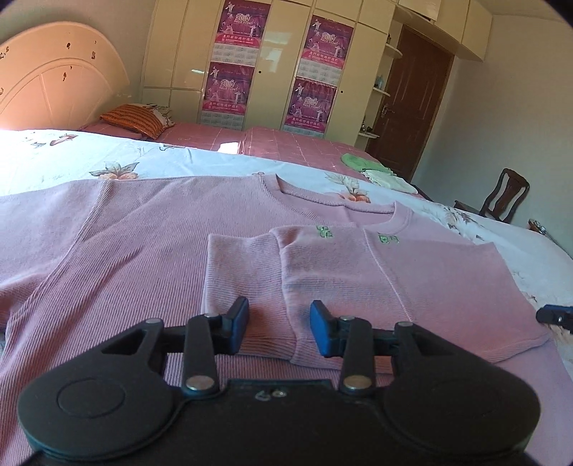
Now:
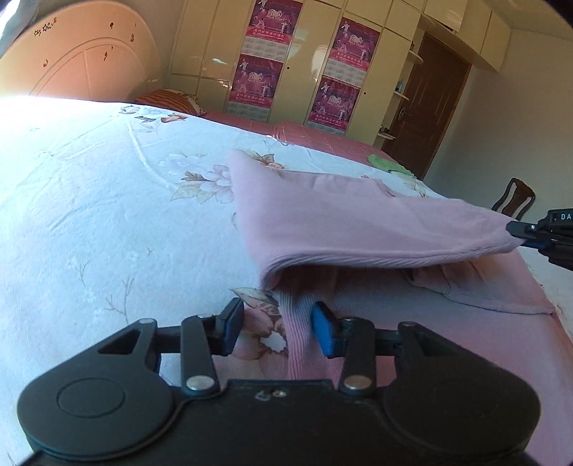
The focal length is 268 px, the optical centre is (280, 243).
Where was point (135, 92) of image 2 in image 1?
[101, 109]
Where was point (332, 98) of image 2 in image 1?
[307, 99]
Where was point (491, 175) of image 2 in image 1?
[482, 168]
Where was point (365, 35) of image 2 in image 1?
[337, 31]
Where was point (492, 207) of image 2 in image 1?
[485, 200]
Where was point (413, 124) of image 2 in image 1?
[397, 121]
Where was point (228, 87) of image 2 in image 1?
[200, 96]
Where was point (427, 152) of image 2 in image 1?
[414, 149]
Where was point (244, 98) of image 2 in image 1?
[217, 107]
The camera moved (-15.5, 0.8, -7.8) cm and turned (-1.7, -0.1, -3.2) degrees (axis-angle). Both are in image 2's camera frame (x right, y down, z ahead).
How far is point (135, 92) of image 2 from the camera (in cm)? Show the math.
Same point in image 1: (101, 109)
Lens distortion: too large to triangulate
Depth ≈ 126.8 cm
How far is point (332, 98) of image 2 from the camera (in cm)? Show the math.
Same point in image 1: (307, 99)
Lens distortion: too large to triangulate
Depth ≈ 213.0 cm
